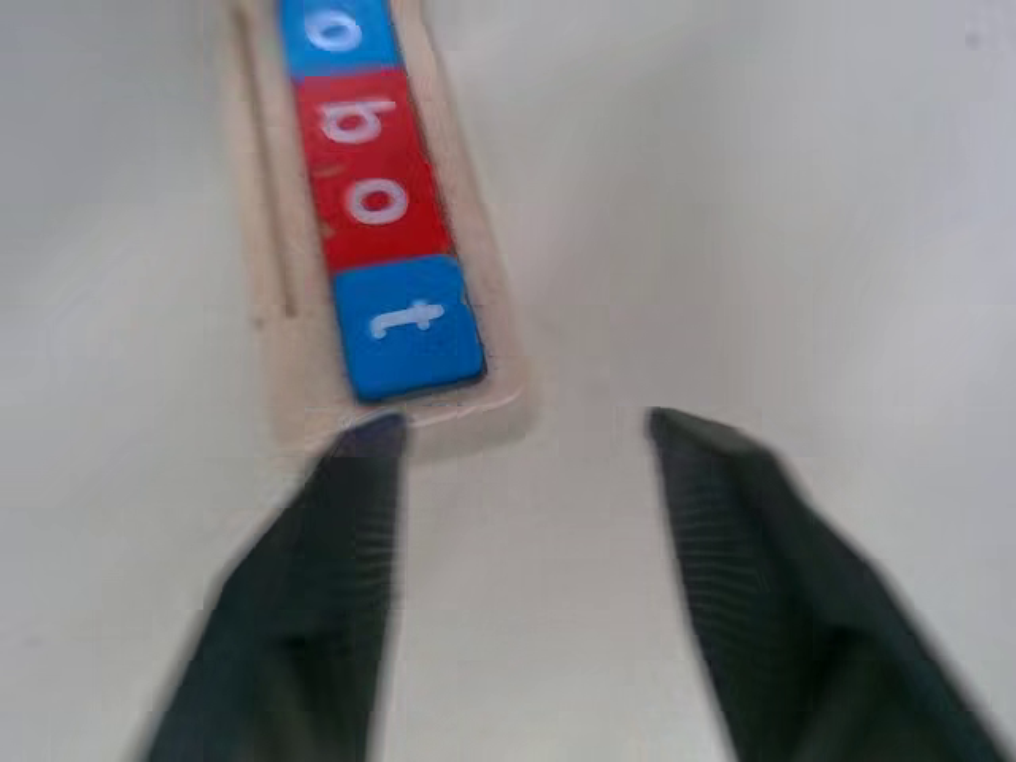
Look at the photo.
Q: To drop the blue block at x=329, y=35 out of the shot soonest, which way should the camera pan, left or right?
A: right
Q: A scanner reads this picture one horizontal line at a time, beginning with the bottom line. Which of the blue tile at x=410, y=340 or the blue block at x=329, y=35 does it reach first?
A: the blue tile
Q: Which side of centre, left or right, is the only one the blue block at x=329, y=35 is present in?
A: left
